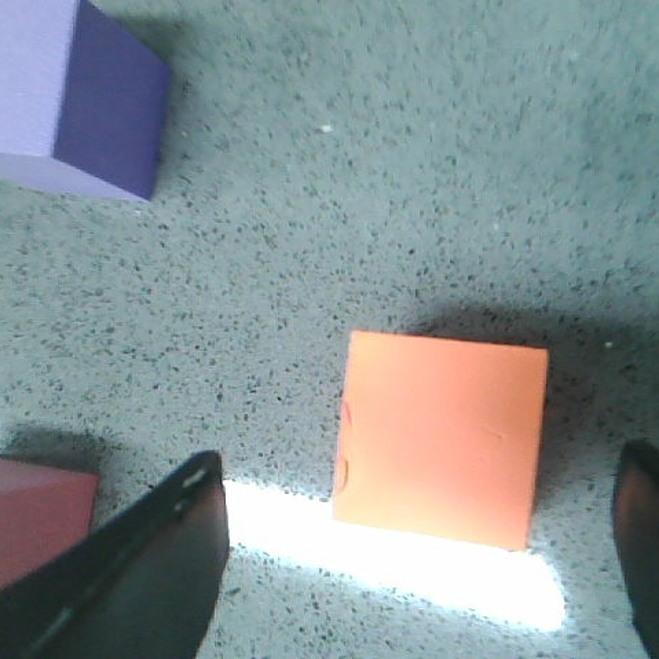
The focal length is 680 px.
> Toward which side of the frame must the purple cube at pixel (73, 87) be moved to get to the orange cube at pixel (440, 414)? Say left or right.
right
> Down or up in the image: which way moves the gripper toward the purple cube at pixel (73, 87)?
up
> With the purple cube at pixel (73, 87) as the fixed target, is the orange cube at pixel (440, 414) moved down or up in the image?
up
